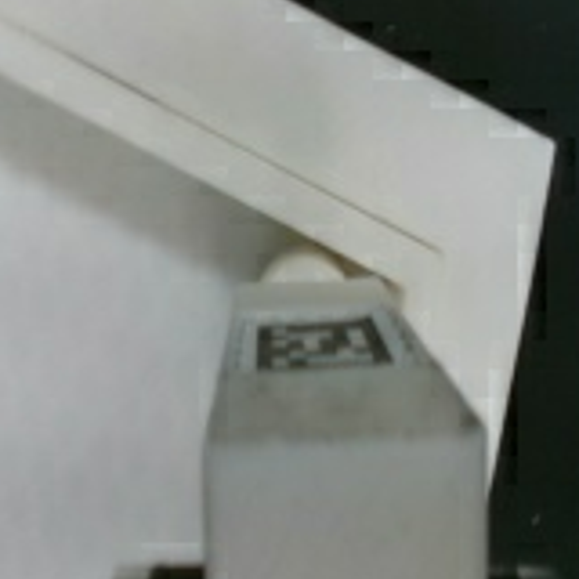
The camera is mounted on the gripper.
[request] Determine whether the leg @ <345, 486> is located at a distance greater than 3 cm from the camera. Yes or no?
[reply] Yes
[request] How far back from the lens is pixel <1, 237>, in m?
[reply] 0.159 m
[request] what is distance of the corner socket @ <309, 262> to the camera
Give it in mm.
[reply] 137 mm
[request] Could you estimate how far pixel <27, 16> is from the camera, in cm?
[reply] 12.9 cm
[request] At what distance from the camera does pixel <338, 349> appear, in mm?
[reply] 80 mm
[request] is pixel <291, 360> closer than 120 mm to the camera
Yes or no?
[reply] Yes
